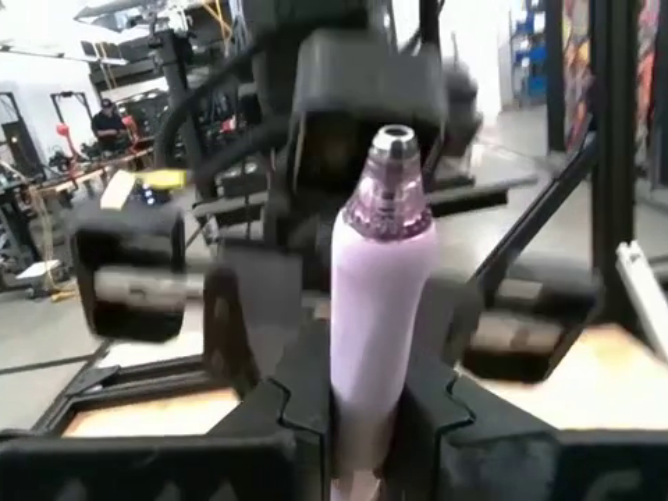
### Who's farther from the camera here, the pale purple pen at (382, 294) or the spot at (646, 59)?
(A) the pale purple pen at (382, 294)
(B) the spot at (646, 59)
B

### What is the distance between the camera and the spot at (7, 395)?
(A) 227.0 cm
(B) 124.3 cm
A

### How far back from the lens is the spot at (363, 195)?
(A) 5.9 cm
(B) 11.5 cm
A

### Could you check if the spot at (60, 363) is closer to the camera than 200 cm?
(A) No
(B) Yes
A

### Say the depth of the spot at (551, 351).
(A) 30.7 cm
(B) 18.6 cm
B

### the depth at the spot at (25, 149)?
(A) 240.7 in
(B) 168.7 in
B

